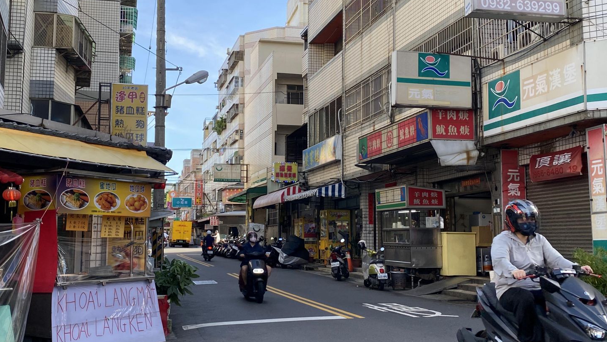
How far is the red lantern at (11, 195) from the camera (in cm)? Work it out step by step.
Edges: (4, 189), (15, 206)
Real size ≈ 26.6 cm
Apparent size = sqrt((15 - 4)^2 + (206 - 189)^2) = 20 px
Focal length ≈ 570 px
Distance = focal length * real size / apparent size = 570 * 26.6 / 20 = 758.1 cm
